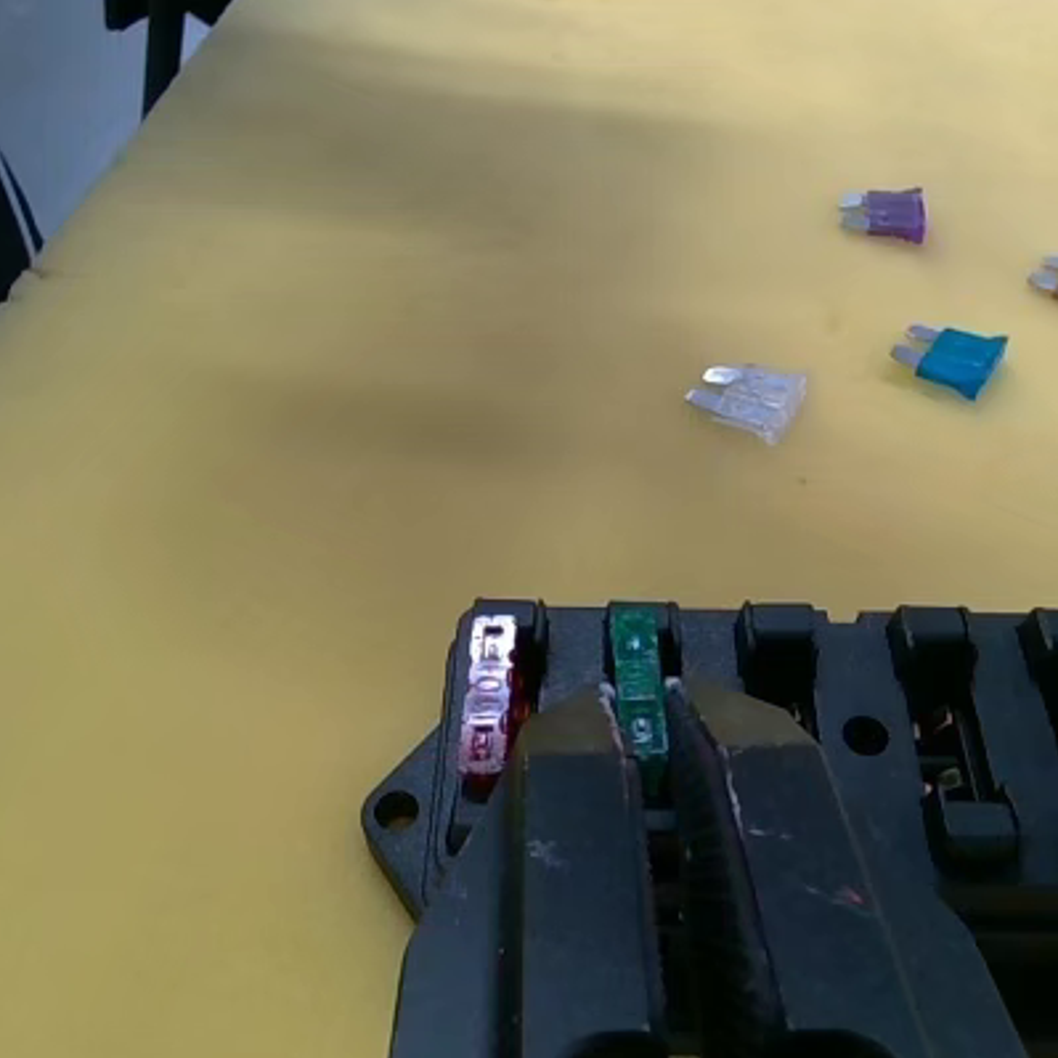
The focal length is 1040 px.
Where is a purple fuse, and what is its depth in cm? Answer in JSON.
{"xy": [889, 216], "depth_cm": 23.3}
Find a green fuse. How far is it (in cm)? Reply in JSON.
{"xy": [637, 661], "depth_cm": 12.0}
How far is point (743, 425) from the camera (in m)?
0.186
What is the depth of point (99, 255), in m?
0.211
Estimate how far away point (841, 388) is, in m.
0.197
